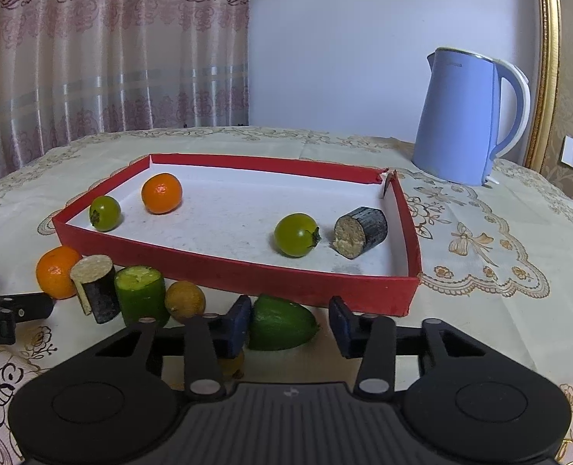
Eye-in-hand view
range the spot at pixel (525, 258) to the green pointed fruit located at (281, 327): 28.3 centimeters.
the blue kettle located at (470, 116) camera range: 36.9 centimeters.
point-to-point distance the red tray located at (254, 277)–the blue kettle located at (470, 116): 42.7 centimeters.
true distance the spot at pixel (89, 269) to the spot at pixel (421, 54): 113.5 centimeters.
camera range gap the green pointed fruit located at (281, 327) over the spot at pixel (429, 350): 7.5 centimeters.
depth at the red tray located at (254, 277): 17.9 centimeters.
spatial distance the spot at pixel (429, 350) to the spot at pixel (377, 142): 57.6 centimeters.
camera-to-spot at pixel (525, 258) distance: 23.8 centimeters.
